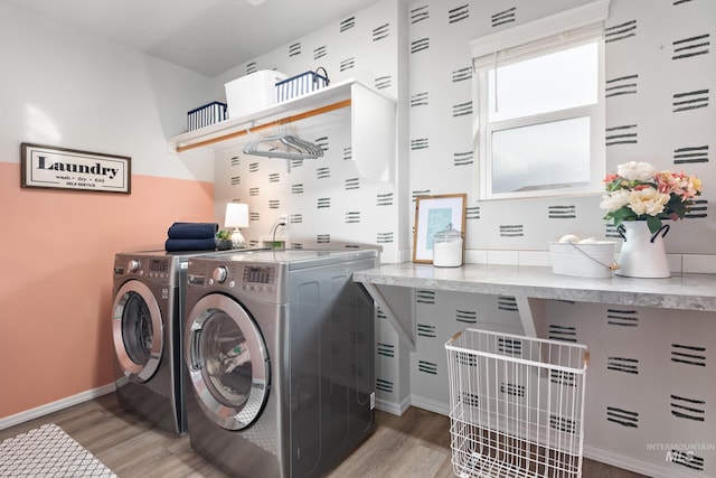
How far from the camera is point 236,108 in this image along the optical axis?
2521 mm

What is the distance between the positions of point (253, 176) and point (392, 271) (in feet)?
5.76

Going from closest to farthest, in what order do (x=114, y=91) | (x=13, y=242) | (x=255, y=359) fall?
(x=255, y=359), (x=13, y=242), (x=114, y=91)

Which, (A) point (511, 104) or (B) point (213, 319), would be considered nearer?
(B) point (213, 319)

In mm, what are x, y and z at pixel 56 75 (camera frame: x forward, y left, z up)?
(2367, 1993, 1080)

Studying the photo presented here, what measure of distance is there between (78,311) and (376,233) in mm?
2108

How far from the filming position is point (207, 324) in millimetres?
1752

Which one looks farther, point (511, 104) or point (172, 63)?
point (172, 63)

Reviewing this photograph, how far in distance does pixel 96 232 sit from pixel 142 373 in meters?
1.12

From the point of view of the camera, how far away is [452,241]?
6.39 feet

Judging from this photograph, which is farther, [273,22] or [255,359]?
[273,22]

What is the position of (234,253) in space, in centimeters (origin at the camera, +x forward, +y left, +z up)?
(227, 78, -9)

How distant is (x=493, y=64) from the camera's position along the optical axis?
2.00 m

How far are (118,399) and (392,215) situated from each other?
86.5 inches

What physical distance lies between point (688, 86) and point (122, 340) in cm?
327

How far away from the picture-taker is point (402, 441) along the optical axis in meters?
1.92

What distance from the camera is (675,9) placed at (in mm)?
1564

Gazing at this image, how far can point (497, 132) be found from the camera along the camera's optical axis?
2080 mm

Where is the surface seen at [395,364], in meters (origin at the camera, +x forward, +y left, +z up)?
(2.23, -0.23, -0.78)

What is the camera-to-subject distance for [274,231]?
2.86m

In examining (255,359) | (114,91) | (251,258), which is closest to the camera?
(255,359)

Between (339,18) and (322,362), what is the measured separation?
2206 mm

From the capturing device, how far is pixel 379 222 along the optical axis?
229 centimetres
